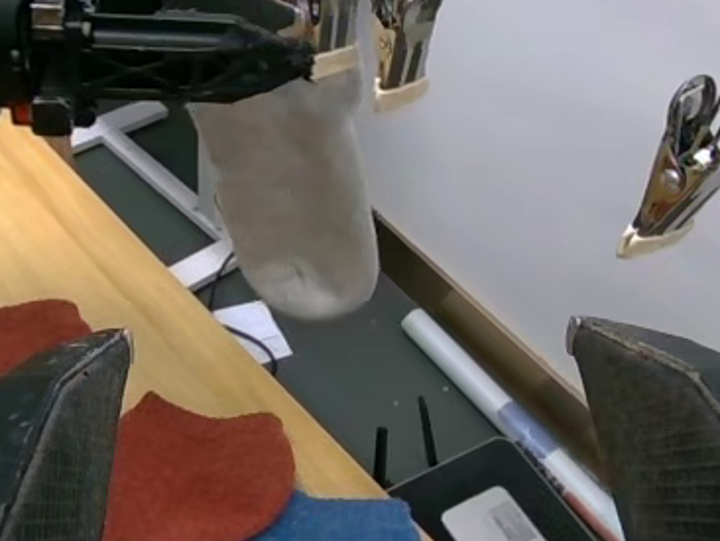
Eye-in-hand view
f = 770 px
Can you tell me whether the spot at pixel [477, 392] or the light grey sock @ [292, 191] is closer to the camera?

The light grey sock @ [292, 191] sits closer.

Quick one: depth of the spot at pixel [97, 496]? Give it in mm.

The spot at pixel [97, 496] sits about 88 mm away.

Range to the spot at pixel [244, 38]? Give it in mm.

235 mm from the camera.

